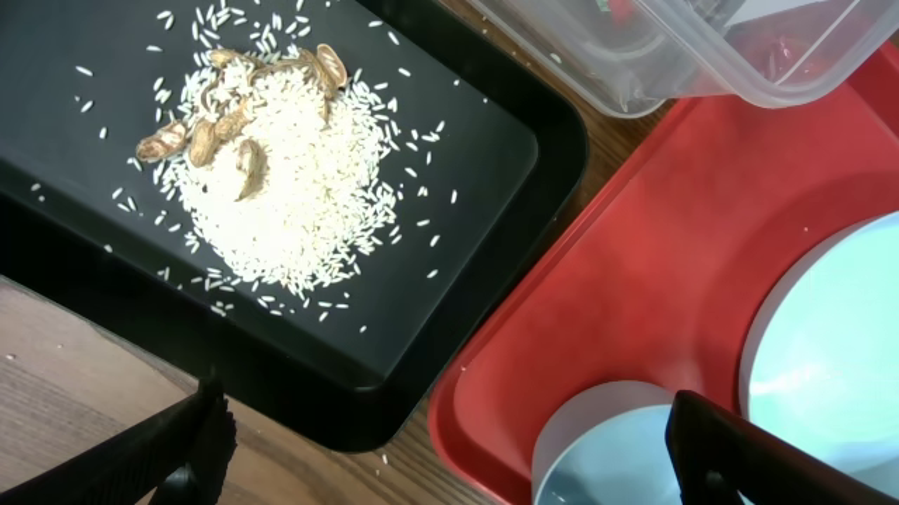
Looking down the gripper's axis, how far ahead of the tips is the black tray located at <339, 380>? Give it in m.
Still 0.118 metres.
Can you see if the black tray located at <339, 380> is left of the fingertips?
yes
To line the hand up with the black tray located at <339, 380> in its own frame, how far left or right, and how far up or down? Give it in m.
Move 0.059 metres left and 0.096 metres down.
